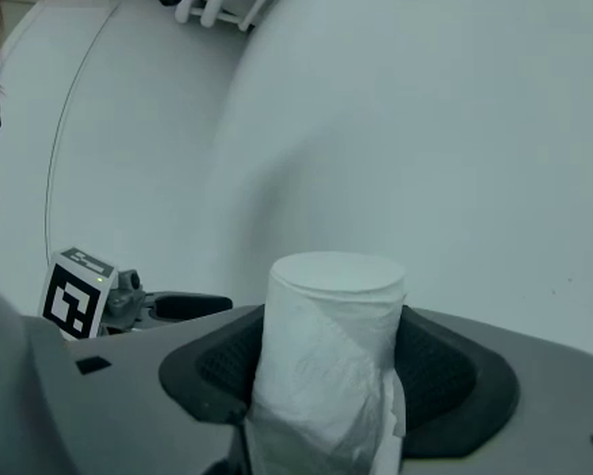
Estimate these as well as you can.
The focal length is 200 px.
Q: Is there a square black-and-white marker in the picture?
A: Yes, there is.
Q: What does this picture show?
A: A gripper with dark pads holds a white, paper-wrapped cylinder in front of a pale, smooth background, with another device visible off to the left.
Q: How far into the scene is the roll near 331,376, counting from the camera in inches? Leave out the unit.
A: 2.7
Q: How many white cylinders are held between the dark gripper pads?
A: Just one.
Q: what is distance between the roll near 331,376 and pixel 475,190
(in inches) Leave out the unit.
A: 4.7
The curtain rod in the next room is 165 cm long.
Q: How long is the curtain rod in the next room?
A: 165 cm
